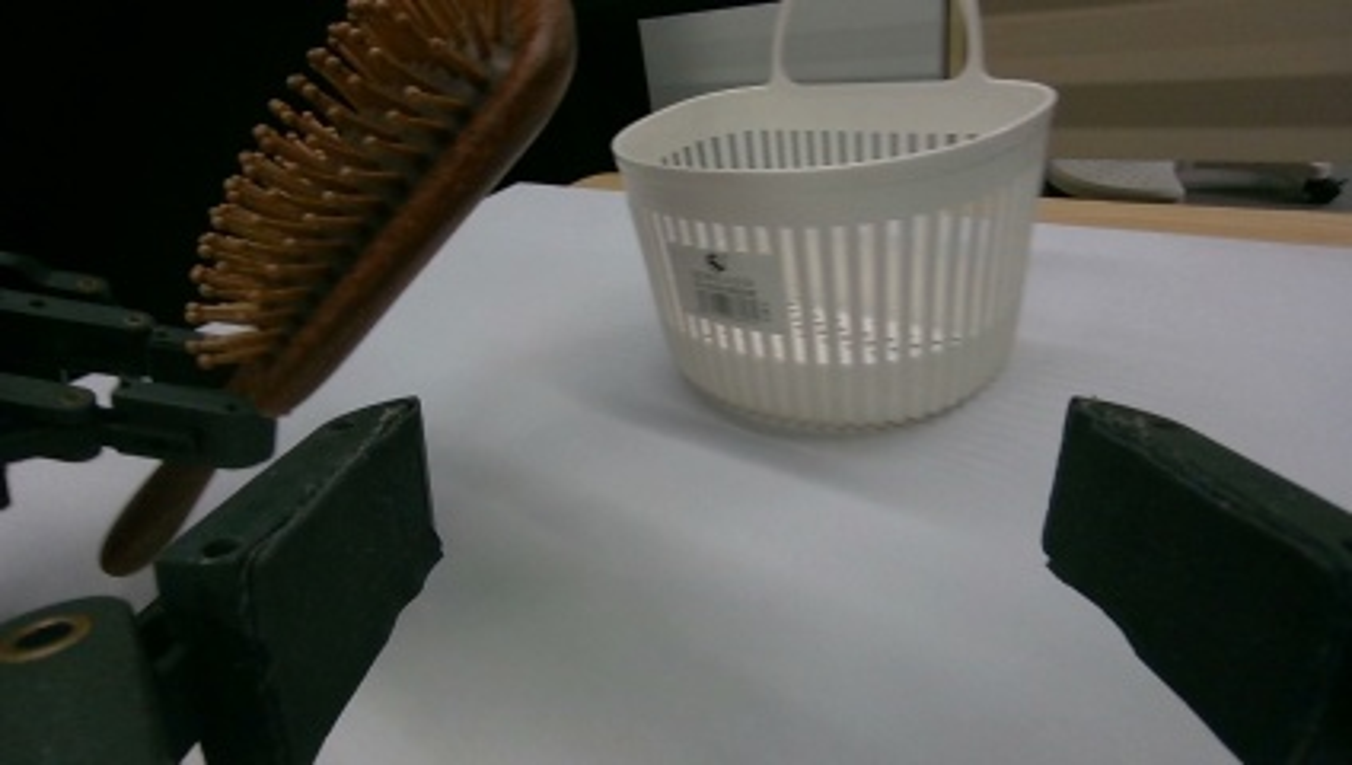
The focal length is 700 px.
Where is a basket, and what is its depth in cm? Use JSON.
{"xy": [833, 199], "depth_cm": 20.3}
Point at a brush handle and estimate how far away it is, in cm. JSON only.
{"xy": [157, 511], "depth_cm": 20.6}
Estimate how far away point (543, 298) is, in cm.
41.0
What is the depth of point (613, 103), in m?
1.522
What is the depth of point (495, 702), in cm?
18.4
